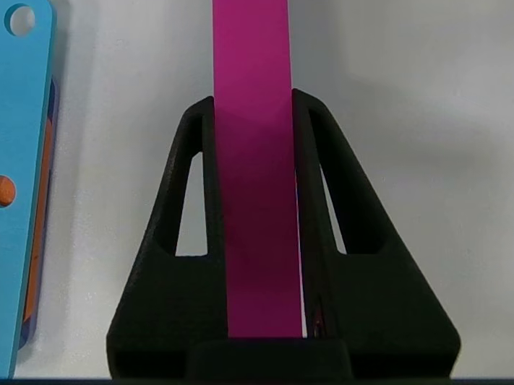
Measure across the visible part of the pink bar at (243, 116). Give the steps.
Physical size ≈ 2.0 cm
Edges: (215, 118), (292, 114)
Size in pixels = √((292 − 215)² + (118 − 114)²) = 77 px
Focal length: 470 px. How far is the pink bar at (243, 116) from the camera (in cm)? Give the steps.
Depth = focal length × physical size ÷ size in pixels = 470 × 2.0 ÷ 77 = 12.2 cm
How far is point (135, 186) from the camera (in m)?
0.14
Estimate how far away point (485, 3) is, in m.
0.13
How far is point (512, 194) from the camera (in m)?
0.13
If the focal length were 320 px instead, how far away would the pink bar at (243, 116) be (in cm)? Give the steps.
Depth = focal length × physical size ÷ size in pixels = 320 × 2.0 ÷ 77 = 8.3 cm
